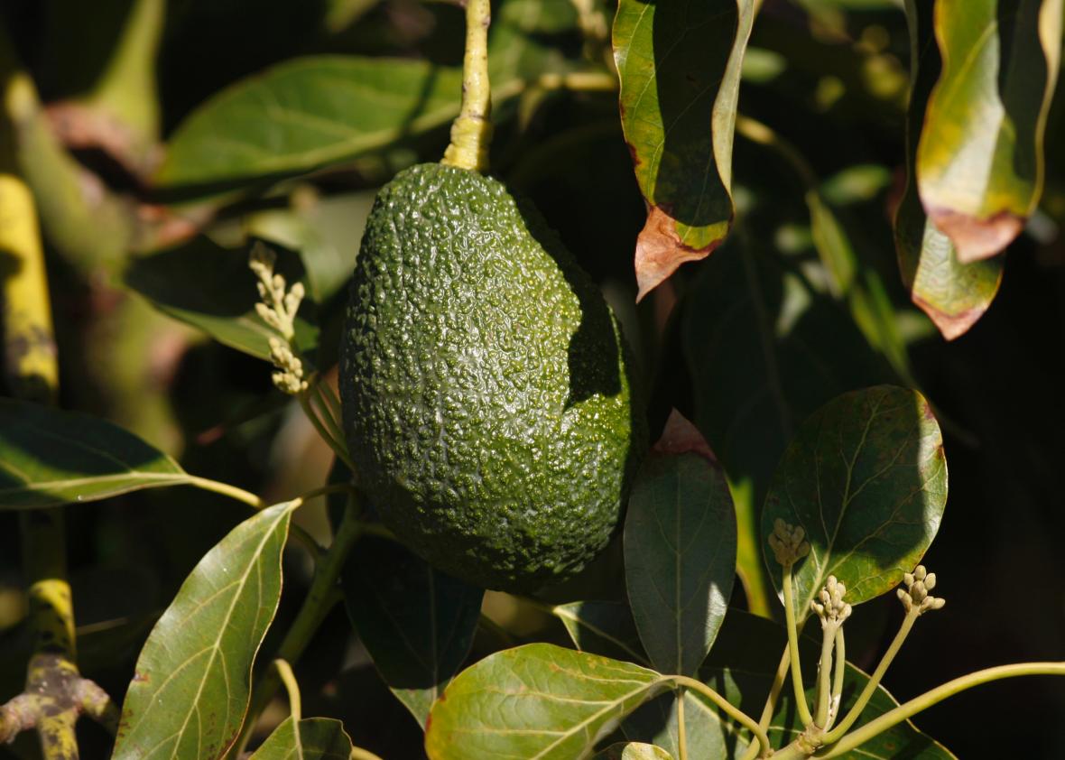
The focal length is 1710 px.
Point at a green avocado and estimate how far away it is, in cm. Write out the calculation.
Position in the image: (484, 384)
Endpoints: (423, 164), (541, 586)
Span in pixels = sqrt((541 - 423)**2 + (586 - 164)**2) = 438 px
Real span ~ 10.0 cm
Distance from the camera = focal length * real span / span in pixels = 1710 * 10.0 / 438 = 39.0 cm
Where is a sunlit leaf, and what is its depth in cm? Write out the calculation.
Position in the image: (207, 648)
Endpoints: (152, 759), (279, 504)
Span in pixels = sqrt((279 - 152)**2 + (759 - 504)**2) = 285 px
Real span ~ 6.7 cm
Distance from the camera = focal length * real span / span in pixels = 1710 * 6.7 / 285 = 40.2 cm
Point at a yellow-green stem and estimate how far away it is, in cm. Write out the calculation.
Position in the image: (306, 615)
Endpoints: (236, 757), (356, 502)
Span in pixels = sqrt((356 - 236)**2 + (757 - 502)**2) = 282 px
Real span ~ 7.0 cm
Distance from the camera = focal length * real span / span in pixels = 1710 * 7.0 / 282 = 42.4 cm
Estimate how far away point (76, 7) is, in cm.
57.8
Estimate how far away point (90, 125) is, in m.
0.582
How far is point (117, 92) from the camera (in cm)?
59.0
